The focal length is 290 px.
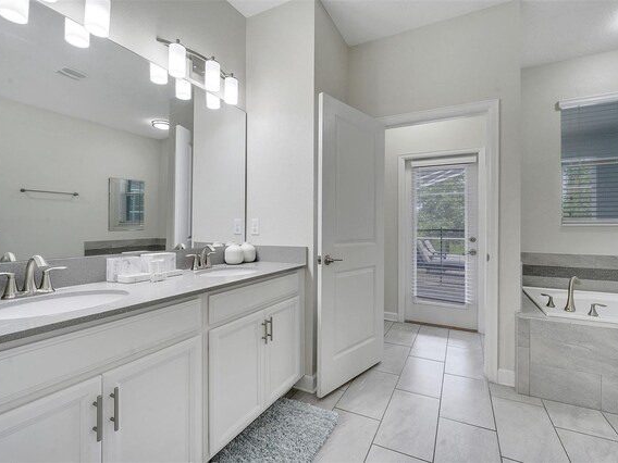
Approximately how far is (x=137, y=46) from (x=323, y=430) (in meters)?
2.36

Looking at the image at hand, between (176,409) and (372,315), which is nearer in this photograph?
(176,409)

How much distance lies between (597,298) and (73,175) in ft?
12.7

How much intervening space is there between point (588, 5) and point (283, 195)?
105 inches

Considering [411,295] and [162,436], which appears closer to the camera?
[162,436]

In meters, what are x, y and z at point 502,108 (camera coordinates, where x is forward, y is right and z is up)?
(2.16, 1.44, 0.92)

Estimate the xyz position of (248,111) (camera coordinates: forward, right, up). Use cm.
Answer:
(238, -49, 97)

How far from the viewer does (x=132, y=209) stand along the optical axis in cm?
161

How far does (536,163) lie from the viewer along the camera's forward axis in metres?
2.86

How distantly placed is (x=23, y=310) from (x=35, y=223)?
0.38 m

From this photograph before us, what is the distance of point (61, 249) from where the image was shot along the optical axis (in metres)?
1.33

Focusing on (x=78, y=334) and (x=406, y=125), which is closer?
(x=78, y=334)

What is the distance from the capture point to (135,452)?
102cm

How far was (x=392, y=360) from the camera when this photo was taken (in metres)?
2.55

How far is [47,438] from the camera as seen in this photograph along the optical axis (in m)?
0.83

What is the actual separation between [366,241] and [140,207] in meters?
1.56

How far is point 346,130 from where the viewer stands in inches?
85.2

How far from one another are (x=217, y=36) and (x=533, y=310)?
10.1ft

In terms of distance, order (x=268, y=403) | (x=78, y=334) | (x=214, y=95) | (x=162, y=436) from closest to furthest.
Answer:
(x=78, y=334) < (x=162, y=436) < (x=268, y=403) < (x=214, y=95)

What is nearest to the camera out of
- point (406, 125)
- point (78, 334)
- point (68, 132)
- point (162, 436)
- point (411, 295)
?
point (78, 334)

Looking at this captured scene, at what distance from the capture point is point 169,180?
1809 mm

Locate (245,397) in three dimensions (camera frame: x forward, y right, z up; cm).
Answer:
(151, -32, -85)

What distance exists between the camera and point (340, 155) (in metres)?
2.10
